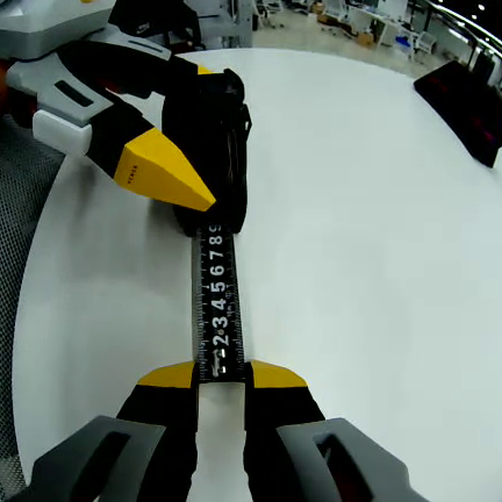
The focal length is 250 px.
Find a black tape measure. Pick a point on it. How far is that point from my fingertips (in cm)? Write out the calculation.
Where the fingertips would meet: at (229, 352), depth ≈ 12.5 cm
Black tape measure: at (217, 328), depth ≈ 11.5 cm
Ahead = object depth − fingertip depth = 11.5 − 12.5 = -1.0 cm
Right of the fingertips ≈ -0.6 cm
Down from the fingertips ≈ -1.8 cm
Distance = √(ahead² + right² + down²) = √((-1.0)² + (-0.6)² + (-1.8)²) = 2.1 cm
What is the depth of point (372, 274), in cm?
14.2
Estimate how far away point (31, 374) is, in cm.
11.9
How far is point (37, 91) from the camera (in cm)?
7.5
